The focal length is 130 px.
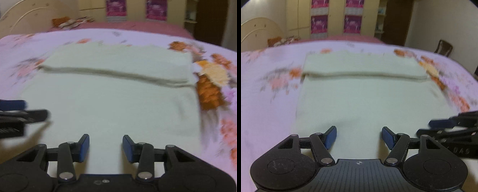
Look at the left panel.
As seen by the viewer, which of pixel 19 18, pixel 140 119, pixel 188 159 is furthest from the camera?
pixel 19 18

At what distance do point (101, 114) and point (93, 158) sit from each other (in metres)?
0.072

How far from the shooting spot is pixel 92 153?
0.158 meters

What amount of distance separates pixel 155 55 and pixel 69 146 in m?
0.315

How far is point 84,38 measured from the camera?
1.544 ft

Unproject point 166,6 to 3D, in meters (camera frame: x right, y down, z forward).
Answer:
(0.909, -1.647, 1.917)

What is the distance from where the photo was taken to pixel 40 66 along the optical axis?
32.2cm

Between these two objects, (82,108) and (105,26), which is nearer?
(82,108)

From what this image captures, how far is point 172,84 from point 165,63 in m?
0.077

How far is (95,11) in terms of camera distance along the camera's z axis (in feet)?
7.369

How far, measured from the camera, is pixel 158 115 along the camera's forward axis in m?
0.197

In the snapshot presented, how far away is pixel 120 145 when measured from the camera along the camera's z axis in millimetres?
165

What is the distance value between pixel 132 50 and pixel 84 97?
213mm

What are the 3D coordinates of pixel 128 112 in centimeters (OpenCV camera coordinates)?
(1.5, 2.6, 20.3)

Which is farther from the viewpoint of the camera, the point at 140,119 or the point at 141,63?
the point at 141,63

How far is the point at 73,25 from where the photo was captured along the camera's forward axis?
1.756 m

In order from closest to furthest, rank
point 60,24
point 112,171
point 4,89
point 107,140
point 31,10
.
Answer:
point 112,171 < point 107,140 < point 4,89 < point 31,10 < point 60,24

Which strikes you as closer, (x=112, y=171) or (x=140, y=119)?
(x=112, y=171)

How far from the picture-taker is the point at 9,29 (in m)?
0.956

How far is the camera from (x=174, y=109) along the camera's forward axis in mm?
202

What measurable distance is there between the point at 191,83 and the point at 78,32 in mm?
511

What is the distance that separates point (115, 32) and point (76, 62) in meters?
0.271

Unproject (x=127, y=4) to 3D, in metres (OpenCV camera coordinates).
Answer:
(0.210, -1.710, 2.052)
